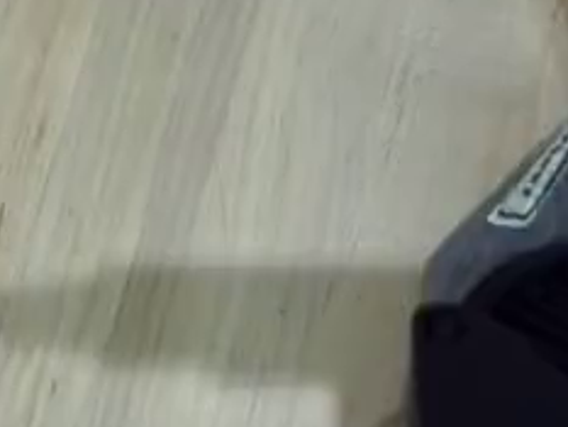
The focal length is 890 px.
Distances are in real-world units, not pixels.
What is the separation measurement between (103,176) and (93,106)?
0.073 ft

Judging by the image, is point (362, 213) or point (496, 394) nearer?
point (496, 394)

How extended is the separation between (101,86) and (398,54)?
0.300 feet

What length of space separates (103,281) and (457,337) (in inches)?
5.75

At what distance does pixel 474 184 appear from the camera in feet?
0.881

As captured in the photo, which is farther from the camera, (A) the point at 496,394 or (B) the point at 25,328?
(B) the point at 25,328

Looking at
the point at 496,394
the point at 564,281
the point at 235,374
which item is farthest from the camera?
the point at 235,374

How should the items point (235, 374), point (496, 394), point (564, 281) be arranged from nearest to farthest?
point (496, 394) < point (564, 281) < point (235, 374)

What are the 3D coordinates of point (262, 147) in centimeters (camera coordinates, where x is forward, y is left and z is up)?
(27.3, 0.6, 2.0)

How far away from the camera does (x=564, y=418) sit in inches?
4.95

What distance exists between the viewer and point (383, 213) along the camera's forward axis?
268 millimetres

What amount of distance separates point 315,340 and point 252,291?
0.024m

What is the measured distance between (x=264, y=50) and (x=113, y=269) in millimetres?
81

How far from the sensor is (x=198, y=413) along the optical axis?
0.260 meters

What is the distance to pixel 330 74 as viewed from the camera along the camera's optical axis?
27.6cm

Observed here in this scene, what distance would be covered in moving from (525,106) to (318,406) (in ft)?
0.367

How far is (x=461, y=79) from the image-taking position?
0.900 ft

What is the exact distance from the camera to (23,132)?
277 mm

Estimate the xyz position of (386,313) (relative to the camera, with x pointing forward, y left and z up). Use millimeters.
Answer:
(263, -31, -30)

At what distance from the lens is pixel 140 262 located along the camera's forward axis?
269mm

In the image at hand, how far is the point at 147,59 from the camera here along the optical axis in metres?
0.279

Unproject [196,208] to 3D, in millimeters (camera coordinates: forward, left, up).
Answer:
(271, 26, 1)
